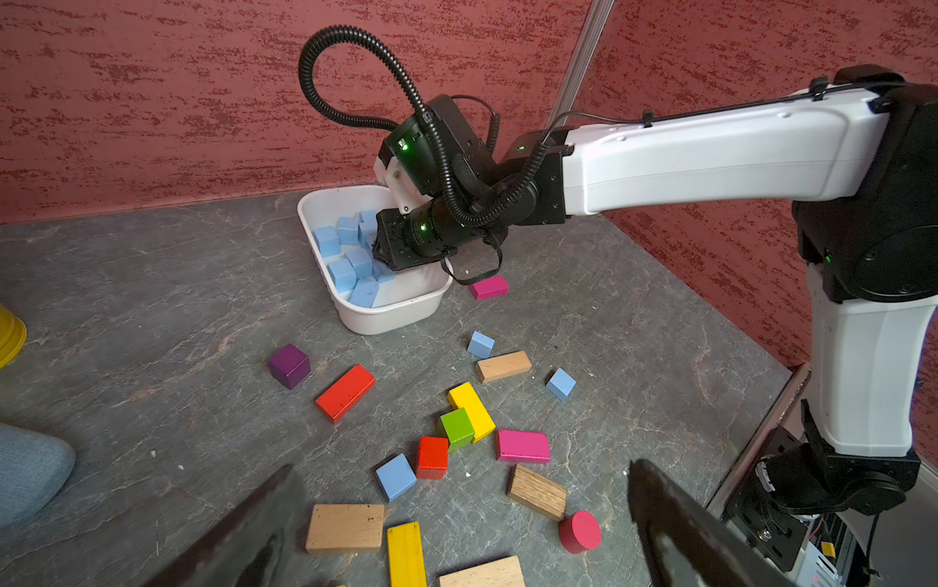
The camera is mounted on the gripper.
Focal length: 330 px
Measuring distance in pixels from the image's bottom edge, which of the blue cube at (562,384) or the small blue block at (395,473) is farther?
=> The blue cube
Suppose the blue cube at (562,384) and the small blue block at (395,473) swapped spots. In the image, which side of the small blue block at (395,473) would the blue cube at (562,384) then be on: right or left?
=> Left
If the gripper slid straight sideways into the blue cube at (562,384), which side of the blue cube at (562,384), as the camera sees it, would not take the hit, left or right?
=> Right
